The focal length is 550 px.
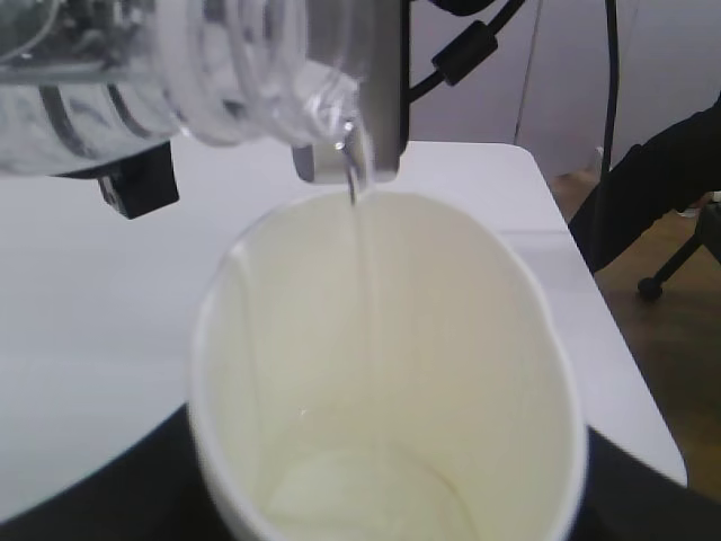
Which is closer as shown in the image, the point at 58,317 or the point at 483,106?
the point at 58,317

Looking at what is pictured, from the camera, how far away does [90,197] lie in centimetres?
45.2

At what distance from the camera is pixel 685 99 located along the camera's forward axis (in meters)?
1.646

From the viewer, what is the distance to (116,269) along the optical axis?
1.216 feet

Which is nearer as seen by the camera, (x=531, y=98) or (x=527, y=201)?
(x=527, y=201)

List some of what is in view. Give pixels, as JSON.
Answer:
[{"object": "water", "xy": [361, 241]}]

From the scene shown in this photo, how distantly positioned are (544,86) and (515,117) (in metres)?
0.118

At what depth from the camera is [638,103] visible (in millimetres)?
1654

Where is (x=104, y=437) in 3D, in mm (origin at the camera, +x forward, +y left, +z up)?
(260, 119, -86)

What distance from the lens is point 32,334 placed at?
0.318 metres

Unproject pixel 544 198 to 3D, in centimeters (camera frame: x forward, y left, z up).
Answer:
(45.9, -15.2, 4.4)

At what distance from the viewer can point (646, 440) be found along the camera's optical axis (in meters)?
0.260

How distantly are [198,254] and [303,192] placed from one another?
0.376ft

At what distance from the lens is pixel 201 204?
446mm

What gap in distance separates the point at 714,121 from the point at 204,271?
87.0 centimetres

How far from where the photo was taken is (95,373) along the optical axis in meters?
0.293

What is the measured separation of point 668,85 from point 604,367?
5.327 feet

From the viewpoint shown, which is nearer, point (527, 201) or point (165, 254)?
point (165, 254)
